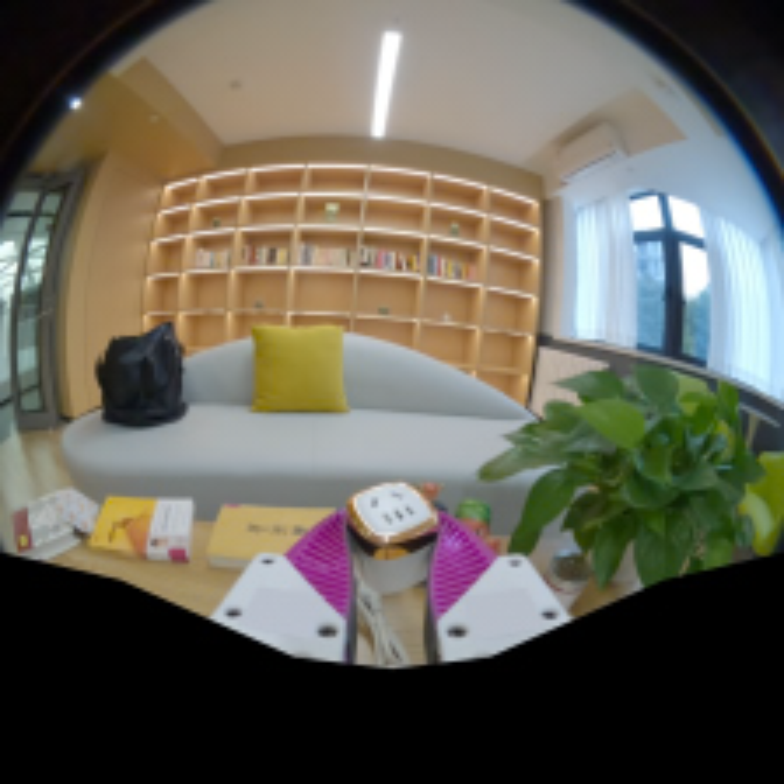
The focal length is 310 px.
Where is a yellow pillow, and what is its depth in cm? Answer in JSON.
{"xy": [299, 369], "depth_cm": 118.0}
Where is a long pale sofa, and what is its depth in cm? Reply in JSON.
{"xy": [299, 446], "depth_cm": 87.8}
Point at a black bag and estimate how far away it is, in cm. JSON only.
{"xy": [141, 379], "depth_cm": 75.1}
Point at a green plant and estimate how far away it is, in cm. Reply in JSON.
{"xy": [642, 463], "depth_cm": 22.5}
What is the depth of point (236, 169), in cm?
192.3
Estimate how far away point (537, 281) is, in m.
2.562
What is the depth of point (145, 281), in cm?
200.0
